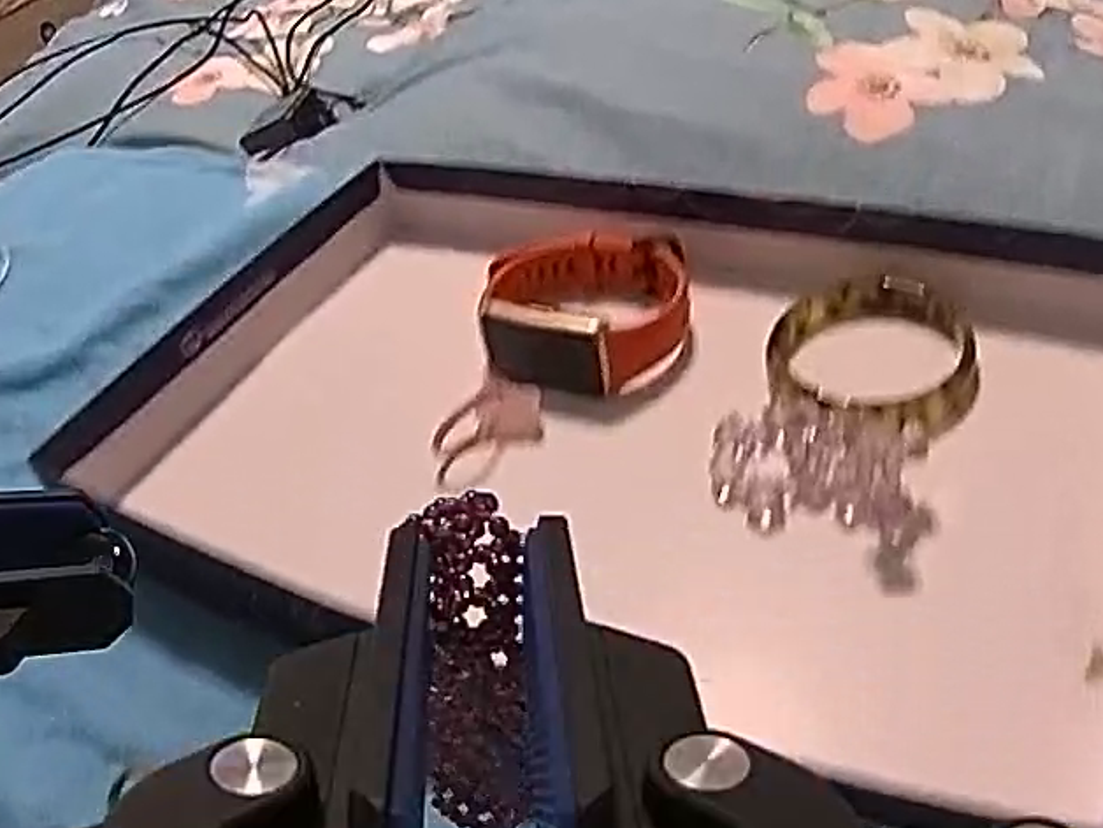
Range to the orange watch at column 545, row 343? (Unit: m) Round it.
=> ~0.31 metres
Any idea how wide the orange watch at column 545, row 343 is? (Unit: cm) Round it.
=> ~6 centimetres
